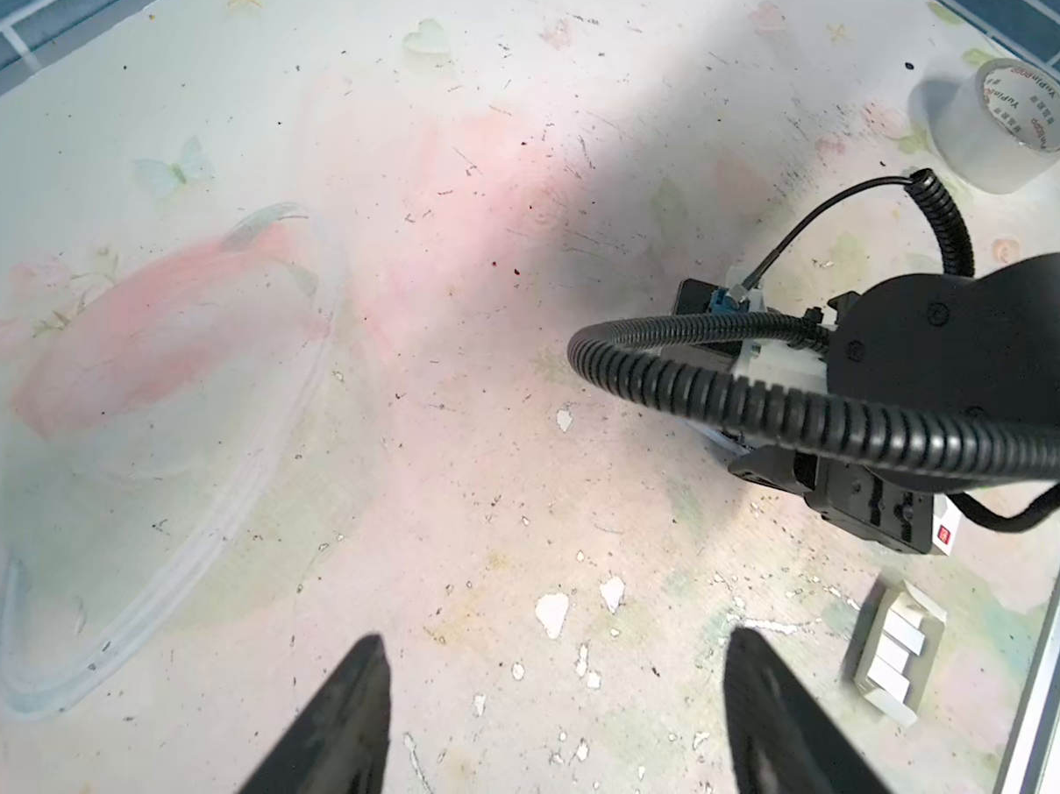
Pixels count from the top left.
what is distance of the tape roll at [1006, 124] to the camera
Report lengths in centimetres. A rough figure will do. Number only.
48
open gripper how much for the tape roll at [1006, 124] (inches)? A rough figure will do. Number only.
4
